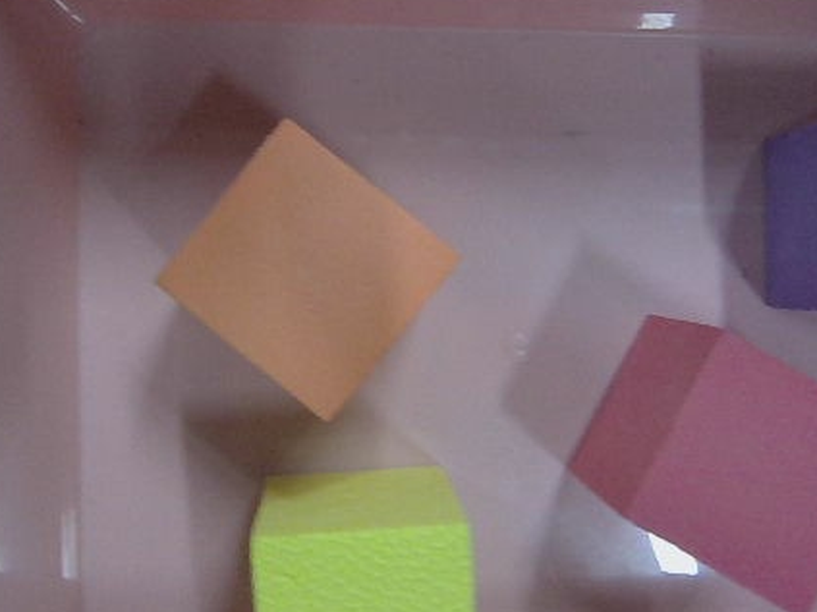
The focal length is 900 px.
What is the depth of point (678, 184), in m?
0.32
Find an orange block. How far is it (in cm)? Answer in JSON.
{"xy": [308, 267], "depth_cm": 25.3}
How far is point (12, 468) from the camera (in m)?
0.26
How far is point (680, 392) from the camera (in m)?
0.26
